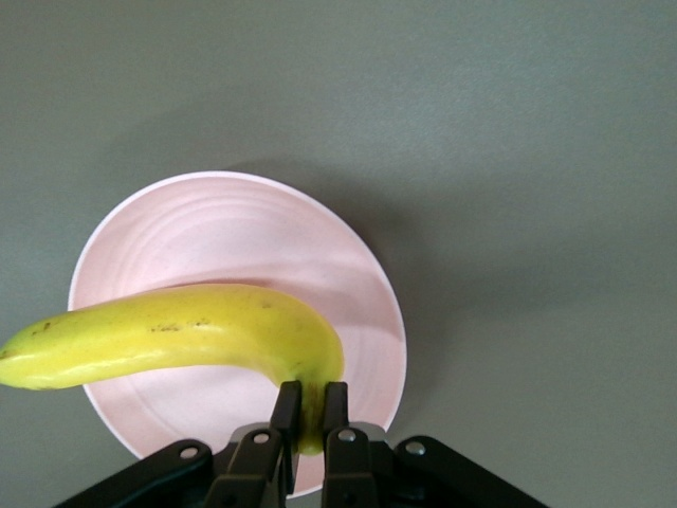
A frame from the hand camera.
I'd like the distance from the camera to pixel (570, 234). approximately 0.22m
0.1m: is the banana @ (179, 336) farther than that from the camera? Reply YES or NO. YES
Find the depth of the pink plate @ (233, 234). approximately 0.23m
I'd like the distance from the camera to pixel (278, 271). approximately 0.24m
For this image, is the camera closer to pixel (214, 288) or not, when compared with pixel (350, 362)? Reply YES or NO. YES
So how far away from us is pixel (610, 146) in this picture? approximately 0.21m
